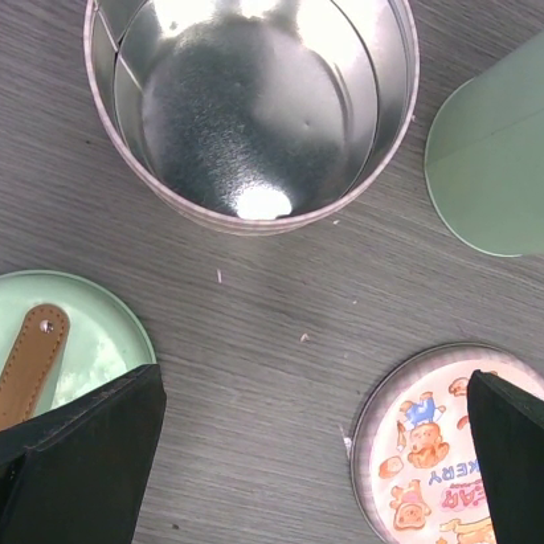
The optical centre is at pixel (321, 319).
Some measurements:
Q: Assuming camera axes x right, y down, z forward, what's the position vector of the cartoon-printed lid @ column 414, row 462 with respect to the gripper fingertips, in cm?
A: (5.5, 6.3, 14.3)
